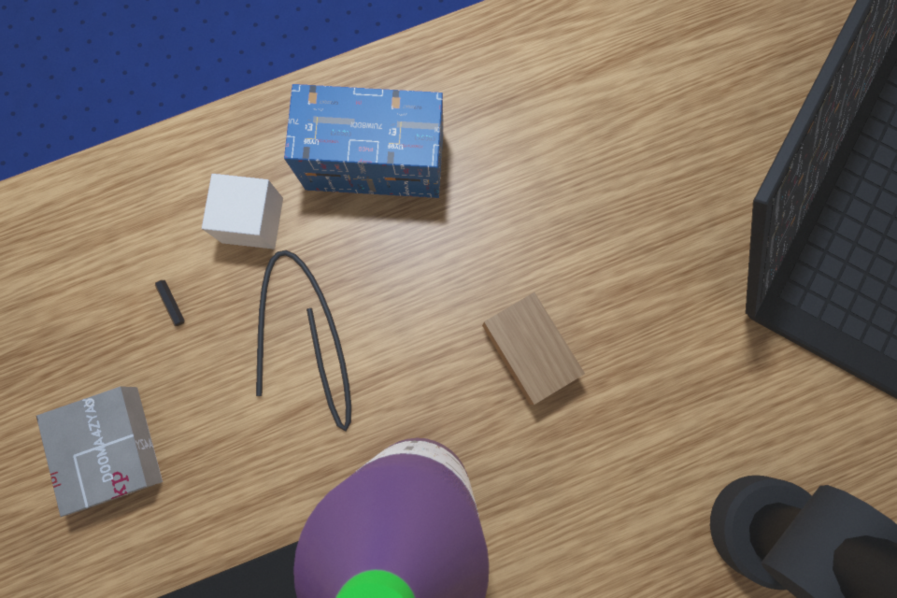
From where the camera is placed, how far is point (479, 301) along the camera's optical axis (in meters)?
0.533

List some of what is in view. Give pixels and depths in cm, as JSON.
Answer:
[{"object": "cube", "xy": [243, 211], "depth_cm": 49.8}]

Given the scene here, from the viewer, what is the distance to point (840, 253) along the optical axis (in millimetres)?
527

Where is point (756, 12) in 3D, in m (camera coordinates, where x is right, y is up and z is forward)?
(0.288, 0.268, 0.578)

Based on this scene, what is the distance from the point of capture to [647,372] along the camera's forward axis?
524mm

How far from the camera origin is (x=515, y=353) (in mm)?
497

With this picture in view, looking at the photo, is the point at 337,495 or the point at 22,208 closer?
the point at 337,495

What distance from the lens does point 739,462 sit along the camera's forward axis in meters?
0.512

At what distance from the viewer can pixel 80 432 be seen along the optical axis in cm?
48.7

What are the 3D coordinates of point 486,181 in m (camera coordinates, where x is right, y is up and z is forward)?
(0.034, 0.105, 0.551)

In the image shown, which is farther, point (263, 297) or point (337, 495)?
point (263, 297)

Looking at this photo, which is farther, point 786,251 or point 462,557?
point 786,251

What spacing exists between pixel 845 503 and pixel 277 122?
526mm

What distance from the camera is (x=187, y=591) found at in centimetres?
48.7

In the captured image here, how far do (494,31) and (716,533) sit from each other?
474 millimetres

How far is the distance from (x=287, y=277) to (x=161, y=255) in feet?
0.370

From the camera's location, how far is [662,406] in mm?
519

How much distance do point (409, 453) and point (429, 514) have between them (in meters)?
0.102
